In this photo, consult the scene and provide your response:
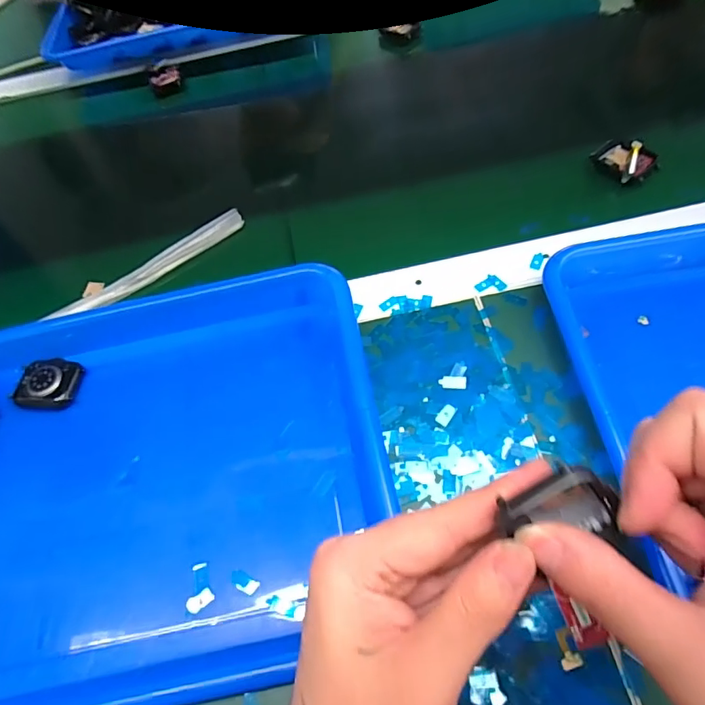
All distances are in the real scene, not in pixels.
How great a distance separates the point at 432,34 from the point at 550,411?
554mm

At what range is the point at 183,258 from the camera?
0.42m

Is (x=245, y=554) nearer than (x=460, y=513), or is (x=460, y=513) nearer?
(x=460, y=513)

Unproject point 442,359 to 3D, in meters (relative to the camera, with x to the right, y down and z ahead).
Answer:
(0.062, 0.005, 0.336)

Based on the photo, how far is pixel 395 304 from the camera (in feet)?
1.19

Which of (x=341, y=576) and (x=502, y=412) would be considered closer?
(x=341, y=576)

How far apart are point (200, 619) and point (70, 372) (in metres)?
0.20

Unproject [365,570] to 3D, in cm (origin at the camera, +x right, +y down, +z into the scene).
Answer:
(0.4, 7.6, 17.1)

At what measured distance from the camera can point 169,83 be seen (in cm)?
55.1

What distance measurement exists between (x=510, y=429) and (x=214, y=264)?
0.903 ft

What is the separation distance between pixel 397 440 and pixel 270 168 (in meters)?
0.83

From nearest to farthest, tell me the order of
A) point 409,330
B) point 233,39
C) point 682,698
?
point 682,698, point 409,330, point 233,39

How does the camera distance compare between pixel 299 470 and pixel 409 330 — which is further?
pixel 409 330

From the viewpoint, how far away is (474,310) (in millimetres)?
354

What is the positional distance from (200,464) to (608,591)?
24.3 cm

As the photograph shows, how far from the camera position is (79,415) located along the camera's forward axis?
341 millimetres

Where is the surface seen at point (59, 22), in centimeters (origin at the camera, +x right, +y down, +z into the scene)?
(-35.4, -39.8, 59.1)

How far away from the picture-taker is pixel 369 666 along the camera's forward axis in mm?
160

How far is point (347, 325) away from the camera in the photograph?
1.080ft

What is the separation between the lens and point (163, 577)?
28.4 centimetres

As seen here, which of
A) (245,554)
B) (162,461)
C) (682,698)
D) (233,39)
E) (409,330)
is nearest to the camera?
(682,698)

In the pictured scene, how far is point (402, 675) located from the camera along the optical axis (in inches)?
6.16

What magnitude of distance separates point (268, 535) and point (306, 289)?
0.16 m
